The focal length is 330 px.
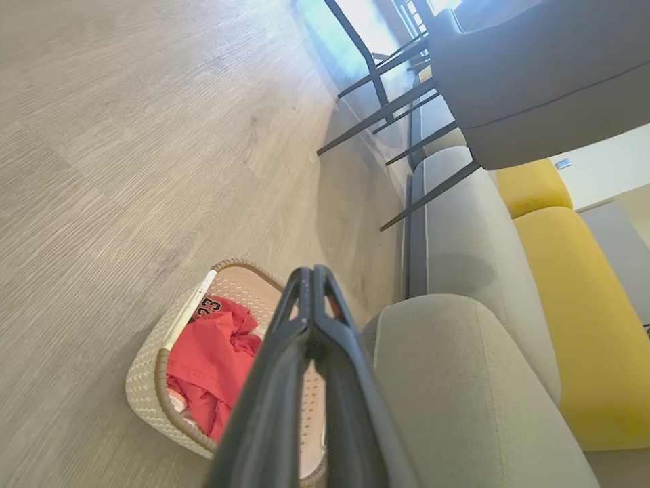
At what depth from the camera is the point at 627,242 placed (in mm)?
1800

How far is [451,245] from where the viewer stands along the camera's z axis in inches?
47.73

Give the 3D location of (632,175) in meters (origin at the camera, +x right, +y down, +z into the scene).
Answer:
(1.924, -0.430, 2.013)

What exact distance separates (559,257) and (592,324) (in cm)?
42.1

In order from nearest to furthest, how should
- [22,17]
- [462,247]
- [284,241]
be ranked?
[22,17] < [284,241] < [462,247]

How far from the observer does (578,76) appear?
745 millimetres

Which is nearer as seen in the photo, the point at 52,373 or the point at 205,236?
the point at 52,373

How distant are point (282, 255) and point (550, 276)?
1.49m

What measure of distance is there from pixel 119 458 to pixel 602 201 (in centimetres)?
262.1

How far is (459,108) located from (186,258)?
2.711 ft

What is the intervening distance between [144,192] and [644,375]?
1.65 metres

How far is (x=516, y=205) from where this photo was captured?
2045 millimetres

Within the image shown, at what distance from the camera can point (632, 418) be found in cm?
110.0

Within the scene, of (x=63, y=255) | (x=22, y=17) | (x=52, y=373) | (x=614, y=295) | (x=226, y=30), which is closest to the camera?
(x=52, y=373)

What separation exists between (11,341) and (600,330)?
1.77 m

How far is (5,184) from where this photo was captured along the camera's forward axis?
0.40 m

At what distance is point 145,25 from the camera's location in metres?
0.68

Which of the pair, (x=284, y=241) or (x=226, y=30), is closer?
(x=284, y=241)

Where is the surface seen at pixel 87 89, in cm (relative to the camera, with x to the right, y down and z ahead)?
(-40.7, -26.6, 53.8)

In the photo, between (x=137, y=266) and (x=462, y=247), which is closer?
(x=137, y=266)

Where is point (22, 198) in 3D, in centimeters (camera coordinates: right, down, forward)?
(-39.6, -5.9, 41.0)

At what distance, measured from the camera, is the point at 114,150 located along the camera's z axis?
0.54m

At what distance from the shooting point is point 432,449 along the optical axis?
530 millimetres
